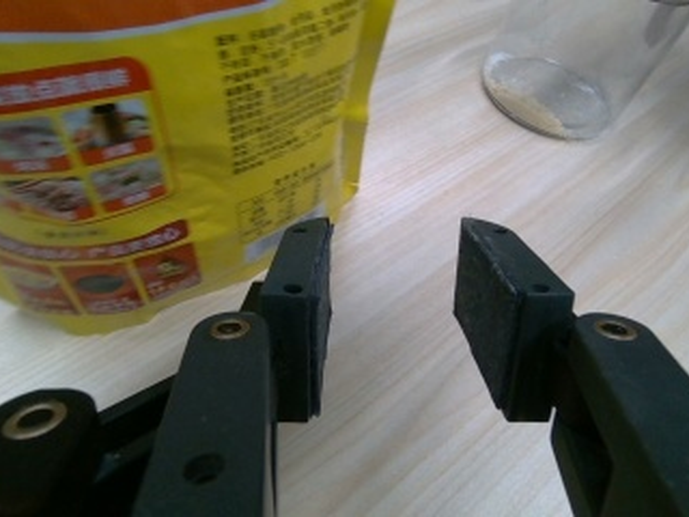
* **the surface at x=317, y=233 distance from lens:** 0.10 m
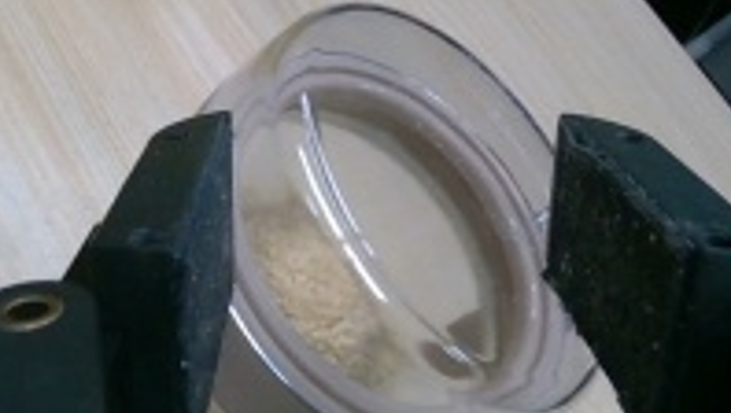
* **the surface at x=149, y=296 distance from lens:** 0.07 m
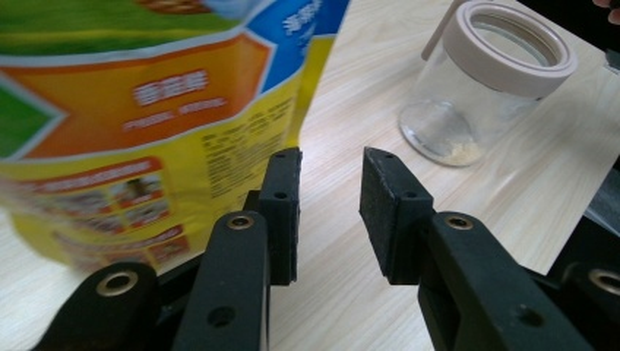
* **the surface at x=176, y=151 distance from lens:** 0.10 m
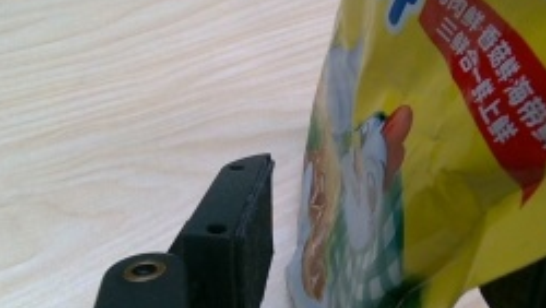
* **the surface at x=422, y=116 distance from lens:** 0.08 m
